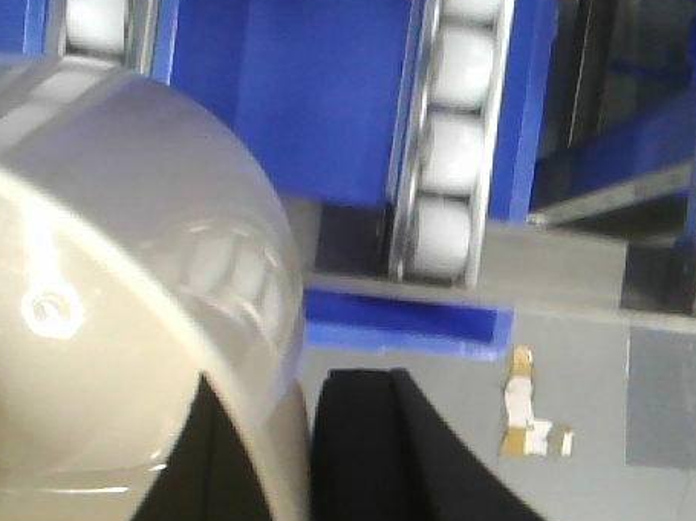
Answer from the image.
* **more remote of the point at (338, 171) and the point at (488, 381):** The point at (488, 381).
* **depth reading for the point at (187, 277):** 8 centimeters.
* **depth to the point at (305, 168):** 77 centimeters.
* **depth of the point at (129, 492):** 17 centimeters.
* **measured depth of the point at (26, 67):** 11 centimeters.
* **range to the point at (266, 45):** 77 centimeters.
